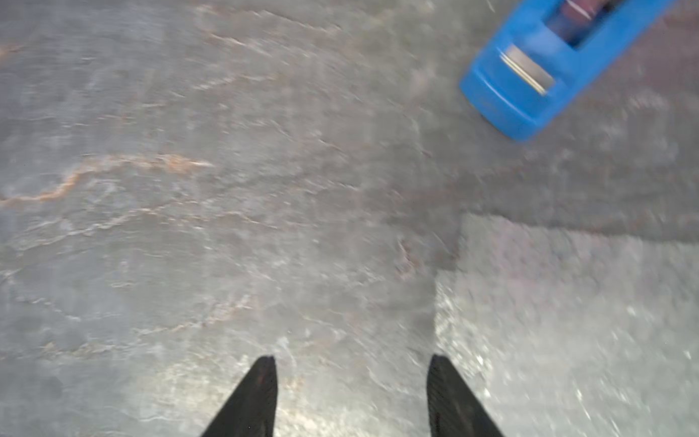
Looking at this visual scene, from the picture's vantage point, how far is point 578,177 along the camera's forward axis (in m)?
0.192

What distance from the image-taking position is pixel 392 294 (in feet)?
0.652

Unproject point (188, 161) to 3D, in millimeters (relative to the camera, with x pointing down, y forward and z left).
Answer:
(-35, 216, 104)

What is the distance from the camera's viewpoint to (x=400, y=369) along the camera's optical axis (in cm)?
19.6

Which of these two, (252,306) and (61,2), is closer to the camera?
(252,306)

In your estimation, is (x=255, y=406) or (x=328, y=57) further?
(x=328, y=57)

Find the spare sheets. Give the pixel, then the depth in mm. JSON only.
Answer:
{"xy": [622, 336], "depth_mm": 184}

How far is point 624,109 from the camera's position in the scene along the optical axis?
0.191 meters

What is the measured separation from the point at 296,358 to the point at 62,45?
25.9 cm

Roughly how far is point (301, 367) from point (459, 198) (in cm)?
12.8

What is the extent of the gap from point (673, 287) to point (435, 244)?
0.125 meters

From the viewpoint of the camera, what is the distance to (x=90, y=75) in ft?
0.747

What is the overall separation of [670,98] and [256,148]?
0.245 m

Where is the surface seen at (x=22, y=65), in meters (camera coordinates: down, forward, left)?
(-0.103, 0.234, 0.235)

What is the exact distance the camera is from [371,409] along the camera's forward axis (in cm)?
19.6

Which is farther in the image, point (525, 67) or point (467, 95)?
point (467, 95)

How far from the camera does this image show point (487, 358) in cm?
19.1

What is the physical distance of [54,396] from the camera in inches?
8.47
